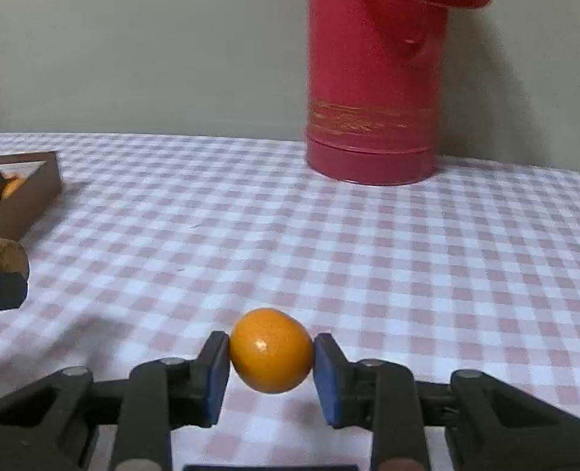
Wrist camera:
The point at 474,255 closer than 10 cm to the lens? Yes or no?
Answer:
no
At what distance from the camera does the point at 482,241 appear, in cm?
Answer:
35.6
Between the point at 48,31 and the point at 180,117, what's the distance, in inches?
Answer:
11.8
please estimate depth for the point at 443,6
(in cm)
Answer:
33.2
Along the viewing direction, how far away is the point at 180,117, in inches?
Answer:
25.5
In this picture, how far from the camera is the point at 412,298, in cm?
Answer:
29.3
